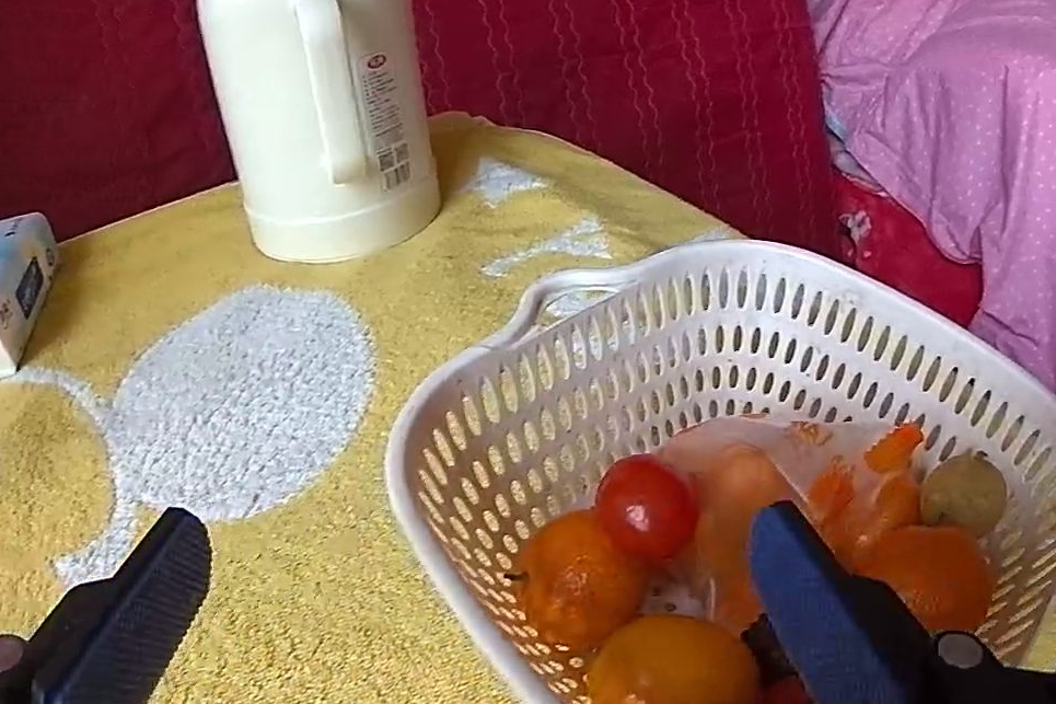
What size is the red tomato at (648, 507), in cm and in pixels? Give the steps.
Physical size ≈ 2.4 cm
Opposite edges: (614, 545), (679, 475)
Apparent size = √((679 - 614)² + (545 - 475)²) = 96 px
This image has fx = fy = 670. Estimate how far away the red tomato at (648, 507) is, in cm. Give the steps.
Depth = focal length · physical size / apparent size = 670 · 2.4 / 96 = 16.8 cm
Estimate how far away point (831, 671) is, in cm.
7.4
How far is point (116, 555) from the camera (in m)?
0.223
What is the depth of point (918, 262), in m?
0.980
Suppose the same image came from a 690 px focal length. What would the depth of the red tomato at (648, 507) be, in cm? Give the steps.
Depth = focal length · physical size / apparent size = 690 · 2.4 / 96 = 17.2 cm
